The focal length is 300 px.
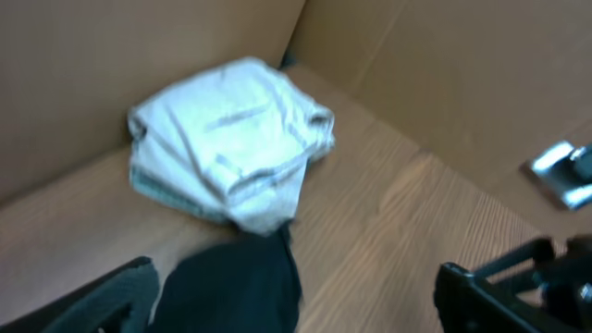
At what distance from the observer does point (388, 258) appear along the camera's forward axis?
0.496 meters

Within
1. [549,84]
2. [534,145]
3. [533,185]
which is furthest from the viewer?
[533,185]

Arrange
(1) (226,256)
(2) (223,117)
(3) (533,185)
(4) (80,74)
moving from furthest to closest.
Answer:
(3) (533,185) → (2) (223,117) → (1) (226,256) → (4) (80,74)

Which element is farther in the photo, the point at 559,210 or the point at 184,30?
the point at 559,210

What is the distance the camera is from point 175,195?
1.383 ft

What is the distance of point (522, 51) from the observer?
20.90 inches

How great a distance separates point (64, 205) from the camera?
0.396 metres

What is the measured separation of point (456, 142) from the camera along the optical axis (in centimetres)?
67.7

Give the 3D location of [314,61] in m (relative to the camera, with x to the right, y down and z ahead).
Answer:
(0.047, -0.274, 0.778)

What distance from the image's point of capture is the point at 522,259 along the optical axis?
0.787 ft

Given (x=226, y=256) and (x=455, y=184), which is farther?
(x=455, y=184)

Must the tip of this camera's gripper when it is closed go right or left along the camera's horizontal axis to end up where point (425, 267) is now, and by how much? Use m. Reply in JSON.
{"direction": "right", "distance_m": 0.219}

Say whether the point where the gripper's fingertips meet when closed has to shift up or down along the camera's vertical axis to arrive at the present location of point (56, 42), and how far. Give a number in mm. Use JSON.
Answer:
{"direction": "up", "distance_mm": 158}

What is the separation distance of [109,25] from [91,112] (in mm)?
123

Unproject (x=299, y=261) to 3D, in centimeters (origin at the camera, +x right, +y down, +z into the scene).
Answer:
(0.3, 14.0, 44.7)

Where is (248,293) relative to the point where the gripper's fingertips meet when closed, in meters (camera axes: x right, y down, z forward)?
(-0.062, 0.129, 0.290)

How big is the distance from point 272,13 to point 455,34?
35.6 centimetres

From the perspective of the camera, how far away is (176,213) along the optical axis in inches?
17.20

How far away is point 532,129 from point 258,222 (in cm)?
55.8

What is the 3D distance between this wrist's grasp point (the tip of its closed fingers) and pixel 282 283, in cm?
34.0

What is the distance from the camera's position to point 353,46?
0.700m

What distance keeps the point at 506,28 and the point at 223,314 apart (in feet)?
2.129

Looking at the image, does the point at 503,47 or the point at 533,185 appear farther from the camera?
the point at 533,185

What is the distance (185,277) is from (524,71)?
0.660 meters

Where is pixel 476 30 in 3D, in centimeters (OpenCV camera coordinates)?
(33.4, -25.5, 55.2)

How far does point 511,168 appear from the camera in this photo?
0.638 meters

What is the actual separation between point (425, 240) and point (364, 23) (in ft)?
1.546
